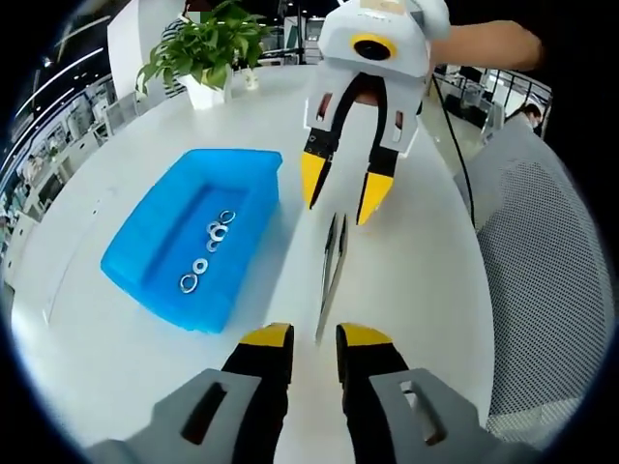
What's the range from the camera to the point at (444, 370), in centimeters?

10.9 centimeters.

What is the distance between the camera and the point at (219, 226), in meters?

0.184 meters.

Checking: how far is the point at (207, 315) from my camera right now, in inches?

4.1 inches.

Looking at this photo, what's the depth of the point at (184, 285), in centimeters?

14.7 centimeters.

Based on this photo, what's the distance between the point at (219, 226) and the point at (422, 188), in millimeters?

252 millimeters.

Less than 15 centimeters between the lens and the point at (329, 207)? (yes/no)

No.

